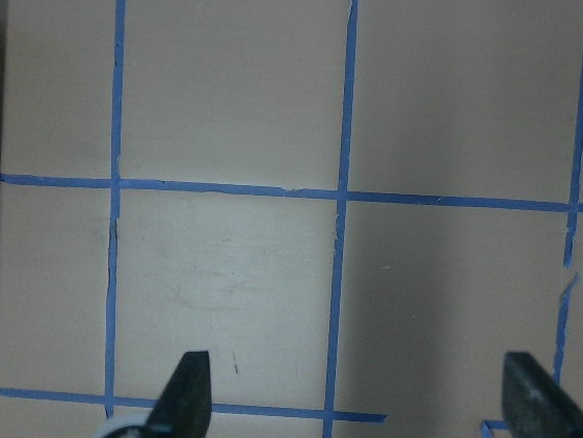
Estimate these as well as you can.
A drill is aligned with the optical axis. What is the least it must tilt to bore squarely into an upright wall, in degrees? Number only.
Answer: 82
